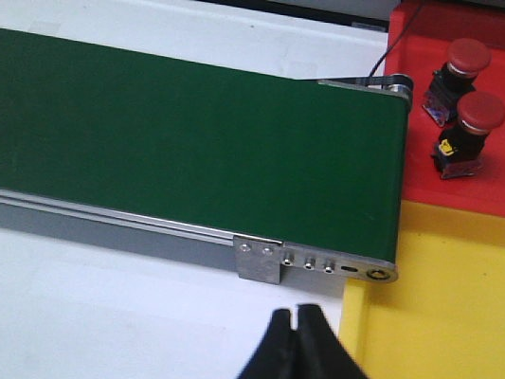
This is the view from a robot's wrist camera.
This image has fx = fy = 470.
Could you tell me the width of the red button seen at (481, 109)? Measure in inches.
1.4
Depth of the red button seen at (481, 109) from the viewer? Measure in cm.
37.2
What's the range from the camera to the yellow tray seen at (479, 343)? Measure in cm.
35.6
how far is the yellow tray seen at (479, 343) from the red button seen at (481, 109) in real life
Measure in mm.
182
